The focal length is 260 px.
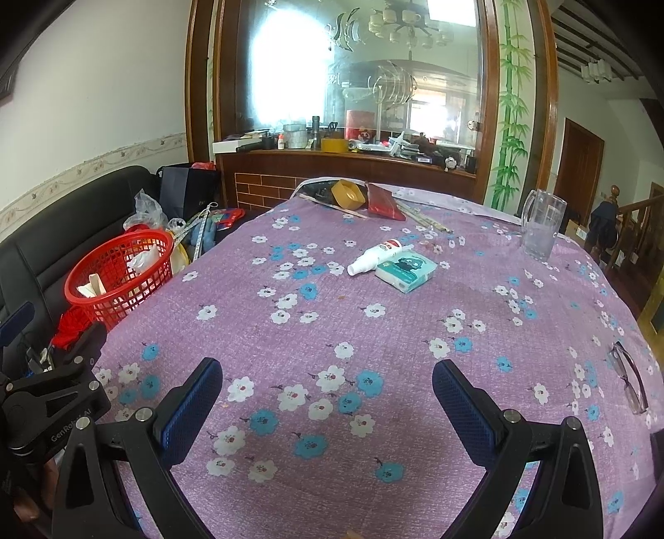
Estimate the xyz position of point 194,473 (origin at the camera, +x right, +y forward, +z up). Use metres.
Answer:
(-0.095, 0.127, -0.134)

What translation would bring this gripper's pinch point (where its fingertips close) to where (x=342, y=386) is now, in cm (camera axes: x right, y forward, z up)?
(1.2, 7.2, -4.7)

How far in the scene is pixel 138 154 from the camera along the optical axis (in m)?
1.043

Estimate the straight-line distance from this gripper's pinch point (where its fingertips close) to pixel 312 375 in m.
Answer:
0.092

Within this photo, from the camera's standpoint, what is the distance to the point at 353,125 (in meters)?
0.938

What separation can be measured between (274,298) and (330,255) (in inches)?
4.87

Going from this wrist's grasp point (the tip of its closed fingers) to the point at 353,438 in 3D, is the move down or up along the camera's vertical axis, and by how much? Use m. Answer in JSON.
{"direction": "down", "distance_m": 0.075}

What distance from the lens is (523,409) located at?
165 mm

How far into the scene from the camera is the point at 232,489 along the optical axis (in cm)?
12.3

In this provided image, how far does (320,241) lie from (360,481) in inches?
13.90

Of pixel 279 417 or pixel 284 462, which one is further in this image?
pixel 279 417

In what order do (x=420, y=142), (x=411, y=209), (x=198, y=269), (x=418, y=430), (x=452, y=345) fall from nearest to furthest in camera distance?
1. (x=418, y=430)
2. (x=452, y=345)
3. (x=198, y=269)
4. (x=411, y=209)
5. (x=420, y=142)

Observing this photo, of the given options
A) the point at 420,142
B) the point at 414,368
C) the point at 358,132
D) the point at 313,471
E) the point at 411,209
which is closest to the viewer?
the point at 313,471

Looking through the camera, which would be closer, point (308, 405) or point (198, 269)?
point (308, 405)

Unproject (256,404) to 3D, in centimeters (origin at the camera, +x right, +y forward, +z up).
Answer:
(-5.7, 18.3, -9.5)

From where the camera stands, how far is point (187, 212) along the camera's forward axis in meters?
1.063

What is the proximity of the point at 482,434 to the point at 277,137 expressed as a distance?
3.895 ft

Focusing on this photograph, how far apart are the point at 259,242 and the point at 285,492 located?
0.357 metres

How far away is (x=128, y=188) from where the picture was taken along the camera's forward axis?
2.942ft

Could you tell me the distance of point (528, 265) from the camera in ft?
1.302

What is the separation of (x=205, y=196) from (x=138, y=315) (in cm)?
108.9

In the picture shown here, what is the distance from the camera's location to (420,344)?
0.241 m

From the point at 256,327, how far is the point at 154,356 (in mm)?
116

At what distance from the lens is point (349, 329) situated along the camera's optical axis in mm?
256

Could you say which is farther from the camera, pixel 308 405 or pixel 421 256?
pixel 421 256

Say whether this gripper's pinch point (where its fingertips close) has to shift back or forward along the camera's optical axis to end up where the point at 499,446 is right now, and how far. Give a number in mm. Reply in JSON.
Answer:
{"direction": "back", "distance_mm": 77}

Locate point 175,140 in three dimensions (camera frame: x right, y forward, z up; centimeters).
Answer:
(-99.5, 124.3, 96.0)
